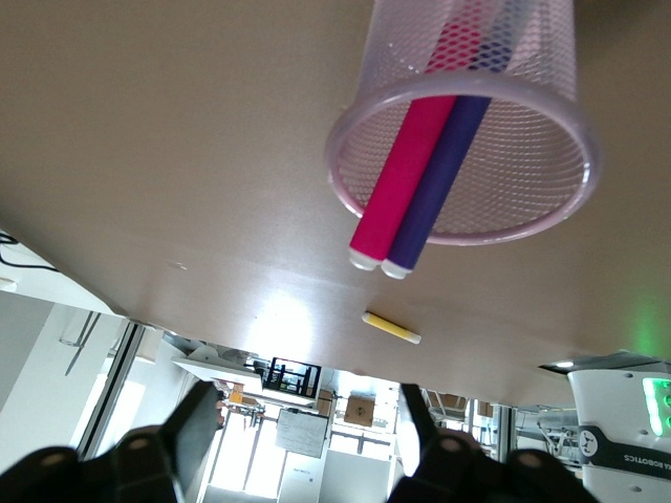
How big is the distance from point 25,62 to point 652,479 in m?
0.818

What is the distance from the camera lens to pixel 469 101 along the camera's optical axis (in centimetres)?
15.4

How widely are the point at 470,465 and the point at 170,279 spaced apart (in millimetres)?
657

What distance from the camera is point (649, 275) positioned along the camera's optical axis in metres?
0.352

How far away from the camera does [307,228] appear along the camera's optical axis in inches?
16.05

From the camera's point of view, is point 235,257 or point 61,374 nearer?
point 235,257

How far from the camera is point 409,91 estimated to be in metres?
0.122

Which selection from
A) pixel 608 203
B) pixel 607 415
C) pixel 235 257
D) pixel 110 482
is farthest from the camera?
pixel 607 415

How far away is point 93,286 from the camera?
0.848 m

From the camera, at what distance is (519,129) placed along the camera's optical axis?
0.169 metres

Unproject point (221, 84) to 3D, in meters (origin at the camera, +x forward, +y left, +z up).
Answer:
(0.250, 0.072, 0.105)

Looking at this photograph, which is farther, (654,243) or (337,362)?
(337,362)

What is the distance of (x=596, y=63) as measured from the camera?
188 mm

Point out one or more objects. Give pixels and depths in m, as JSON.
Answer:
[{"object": "magenta pen", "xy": [410, 157], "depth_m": 0.161}]

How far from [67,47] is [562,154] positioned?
284 mm

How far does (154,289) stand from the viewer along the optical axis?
77.2 centimetres

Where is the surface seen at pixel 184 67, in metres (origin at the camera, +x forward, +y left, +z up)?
(0.244, 0.093, 0.113)

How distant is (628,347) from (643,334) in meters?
0.062
